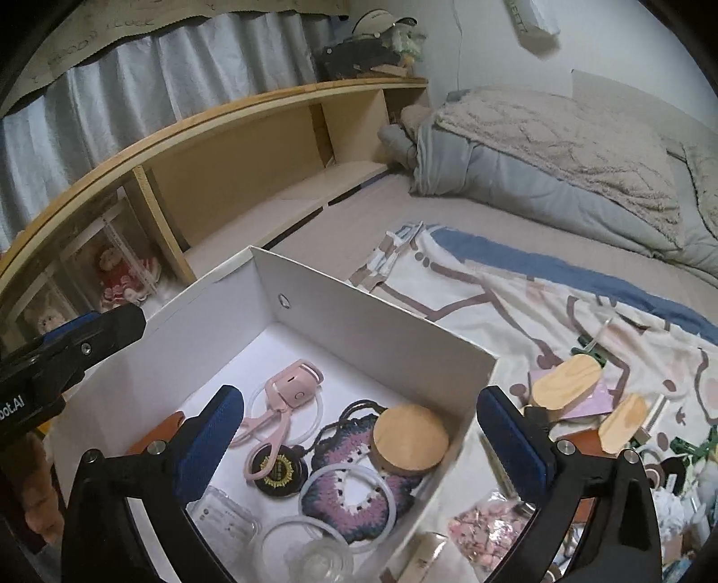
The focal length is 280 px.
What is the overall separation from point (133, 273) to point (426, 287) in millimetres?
508

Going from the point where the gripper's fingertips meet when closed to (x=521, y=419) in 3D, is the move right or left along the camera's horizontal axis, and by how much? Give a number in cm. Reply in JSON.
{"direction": "right", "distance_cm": 5.3}

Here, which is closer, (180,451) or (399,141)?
(180,451)

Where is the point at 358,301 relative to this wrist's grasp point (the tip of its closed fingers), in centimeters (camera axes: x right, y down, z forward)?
(-0.3, -4.2, 8.3)

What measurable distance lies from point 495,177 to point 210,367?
62.2cm

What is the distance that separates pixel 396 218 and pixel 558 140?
439 mm

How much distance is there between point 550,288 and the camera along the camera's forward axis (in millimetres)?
302

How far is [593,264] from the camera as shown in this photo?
0.36 m

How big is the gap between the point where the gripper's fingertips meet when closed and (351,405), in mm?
139

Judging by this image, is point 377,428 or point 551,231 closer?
point 377,428

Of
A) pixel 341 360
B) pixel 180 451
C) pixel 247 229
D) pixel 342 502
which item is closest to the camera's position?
pixel 180 451

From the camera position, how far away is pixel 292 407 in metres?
0.24

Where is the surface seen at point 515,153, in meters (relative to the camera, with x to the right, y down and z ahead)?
(0.337, -0.341, 0.468)

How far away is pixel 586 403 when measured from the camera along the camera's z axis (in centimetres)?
19.5

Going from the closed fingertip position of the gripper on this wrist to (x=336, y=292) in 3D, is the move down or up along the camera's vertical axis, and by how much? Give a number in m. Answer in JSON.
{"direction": "up", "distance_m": 0.050}

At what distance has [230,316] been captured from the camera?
0.924ft

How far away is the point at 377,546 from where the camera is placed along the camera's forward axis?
15.5 centimetres

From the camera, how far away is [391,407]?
25.2cm

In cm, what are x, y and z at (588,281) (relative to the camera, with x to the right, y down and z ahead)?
(32.3, -3.8, 29.7)

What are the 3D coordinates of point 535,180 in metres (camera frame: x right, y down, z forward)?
(0.373, -0.275, 0.464)

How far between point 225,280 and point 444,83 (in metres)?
1.05

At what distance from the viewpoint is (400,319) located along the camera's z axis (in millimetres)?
194

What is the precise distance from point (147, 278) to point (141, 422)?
294mm

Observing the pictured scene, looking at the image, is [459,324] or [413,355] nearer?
[413,355]

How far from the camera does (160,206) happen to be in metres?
0.49

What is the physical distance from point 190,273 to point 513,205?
2.138 feet

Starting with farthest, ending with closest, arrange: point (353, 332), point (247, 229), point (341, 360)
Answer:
point (247, 229) → point (341, 360) → point (353, 332)
